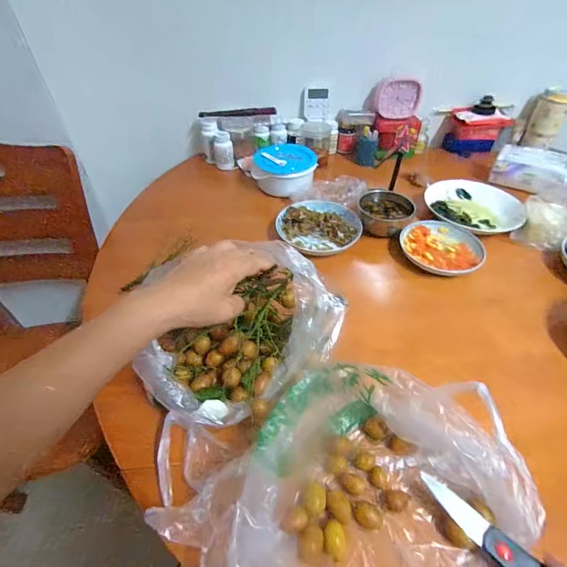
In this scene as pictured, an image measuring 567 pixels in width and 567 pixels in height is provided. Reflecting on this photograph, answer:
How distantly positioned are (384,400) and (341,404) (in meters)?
0.057

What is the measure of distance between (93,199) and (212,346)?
2.070 ft

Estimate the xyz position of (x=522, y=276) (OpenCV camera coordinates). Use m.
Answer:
(0.426, -0.013, 0.576)

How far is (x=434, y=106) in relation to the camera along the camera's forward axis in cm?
101.0

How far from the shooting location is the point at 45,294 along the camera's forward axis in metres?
1.188

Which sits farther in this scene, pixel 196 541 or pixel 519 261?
pixel 519 261

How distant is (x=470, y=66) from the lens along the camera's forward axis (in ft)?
3.118

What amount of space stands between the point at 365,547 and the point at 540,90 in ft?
4.115

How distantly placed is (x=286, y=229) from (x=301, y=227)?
3.2 cm

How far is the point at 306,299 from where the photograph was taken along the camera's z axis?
1.280 feet

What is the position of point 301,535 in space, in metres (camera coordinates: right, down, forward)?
(0.018, 0.251, 0.322)

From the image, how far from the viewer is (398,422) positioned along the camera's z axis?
37.7cm

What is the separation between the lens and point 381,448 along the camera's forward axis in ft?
1.296

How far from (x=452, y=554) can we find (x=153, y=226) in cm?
64.7

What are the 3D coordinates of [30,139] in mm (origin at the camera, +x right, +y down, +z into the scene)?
(-723, -412, 926)

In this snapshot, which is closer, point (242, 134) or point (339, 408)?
point (339, 408)

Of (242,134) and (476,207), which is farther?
(242,134)

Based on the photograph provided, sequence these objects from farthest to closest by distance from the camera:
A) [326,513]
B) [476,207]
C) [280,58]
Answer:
[280,58] → [476,207] → [326,513]

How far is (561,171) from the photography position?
0.759 meters

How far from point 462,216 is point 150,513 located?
76.3cm

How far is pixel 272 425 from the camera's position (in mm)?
350

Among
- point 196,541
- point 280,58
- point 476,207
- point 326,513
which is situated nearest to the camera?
point 196,541

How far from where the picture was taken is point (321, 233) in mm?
682
